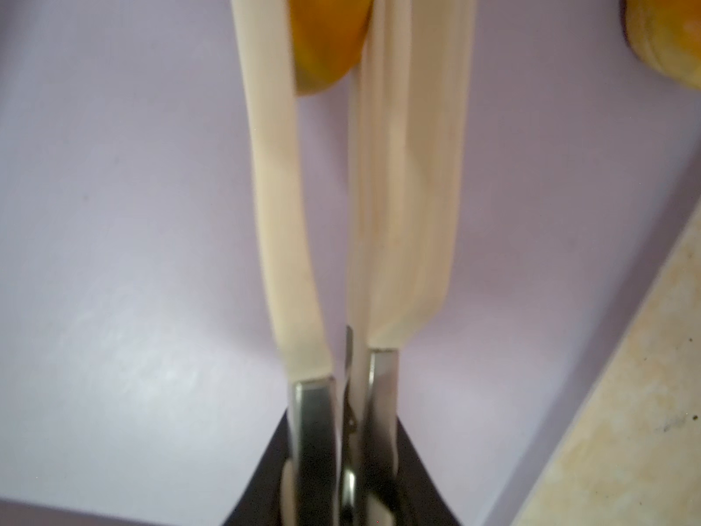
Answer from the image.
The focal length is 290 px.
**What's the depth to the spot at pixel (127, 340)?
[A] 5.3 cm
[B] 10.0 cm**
[B]

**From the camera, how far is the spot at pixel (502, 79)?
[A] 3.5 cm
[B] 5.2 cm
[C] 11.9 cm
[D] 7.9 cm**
[C]

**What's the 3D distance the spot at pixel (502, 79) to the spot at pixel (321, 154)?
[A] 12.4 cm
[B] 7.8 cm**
[B]

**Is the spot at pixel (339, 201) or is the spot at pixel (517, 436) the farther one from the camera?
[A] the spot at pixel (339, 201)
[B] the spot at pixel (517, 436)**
[B]

